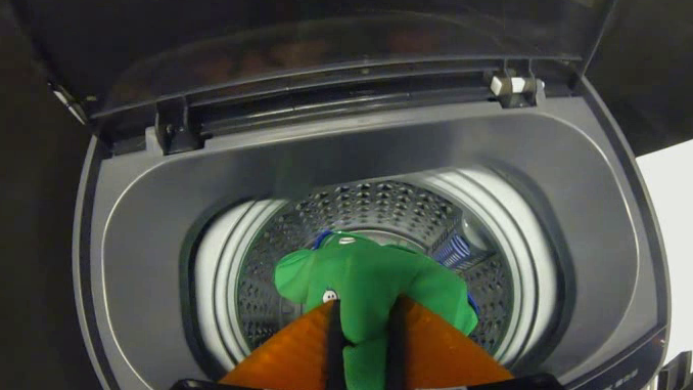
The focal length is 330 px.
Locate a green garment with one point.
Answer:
(369, 280)

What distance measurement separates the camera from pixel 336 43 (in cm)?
19.2

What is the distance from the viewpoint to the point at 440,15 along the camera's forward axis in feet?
0.574

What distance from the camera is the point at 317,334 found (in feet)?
0.391

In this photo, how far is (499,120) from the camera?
0.210 m

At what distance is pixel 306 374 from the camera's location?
9.2 cm

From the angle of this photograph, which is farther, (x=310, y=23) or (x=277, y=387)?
(x=310, y=23)

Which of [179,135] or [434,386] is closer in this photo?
[434,386]

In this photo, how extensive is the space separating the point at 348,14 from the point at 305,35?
3.1 cm

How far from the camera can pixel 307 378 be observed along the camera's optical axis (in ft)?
0.292

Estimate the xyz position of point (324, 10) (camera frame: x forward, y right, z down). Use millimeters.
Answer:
(168, -15, -126)

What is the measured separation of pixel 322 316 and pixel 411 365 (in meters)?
0.051

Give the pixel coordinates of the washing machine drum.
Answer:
(378,209)

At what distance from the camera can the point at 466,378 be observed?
0.270 feet

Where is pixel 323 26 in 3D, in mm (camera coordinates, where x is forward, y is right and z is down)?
(179, -16, -119)

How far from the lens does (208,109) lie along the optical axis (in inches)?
8.77

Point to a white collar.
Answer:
(221,271)

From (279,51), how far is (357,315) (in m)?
0.183

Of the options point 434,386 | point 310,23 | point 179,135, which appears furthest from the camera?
point 179,135
